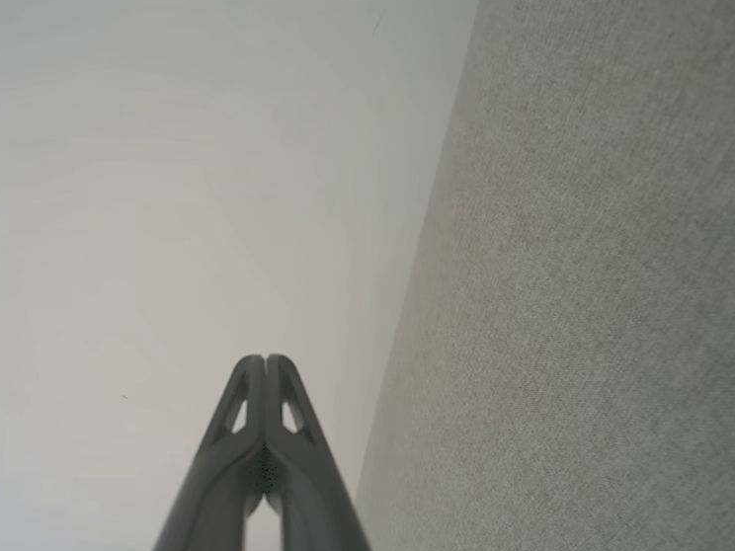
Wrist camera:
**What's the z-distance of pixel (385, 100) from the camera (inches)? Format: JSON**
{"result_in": 21.1}

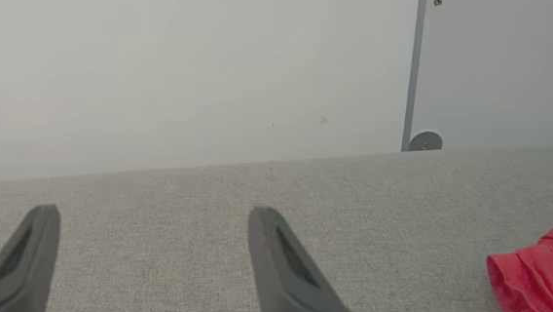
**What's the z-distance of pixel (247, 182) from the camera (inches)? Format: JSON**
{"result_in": 16.9}

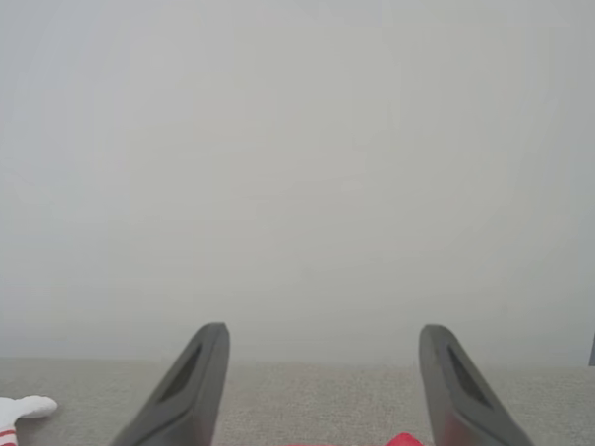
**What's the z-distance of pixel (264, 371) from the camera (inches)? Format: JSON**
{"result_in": 15.0}

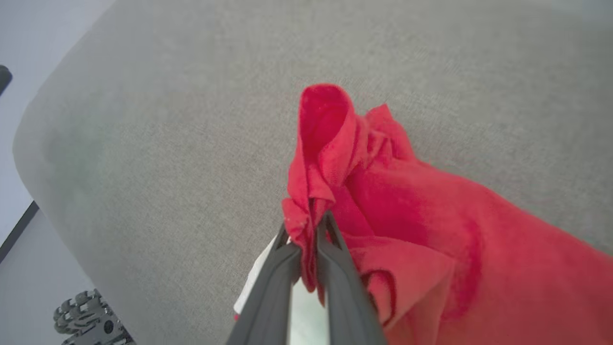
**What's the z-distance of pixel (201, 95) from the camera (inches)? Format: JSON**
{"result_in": 9.8}

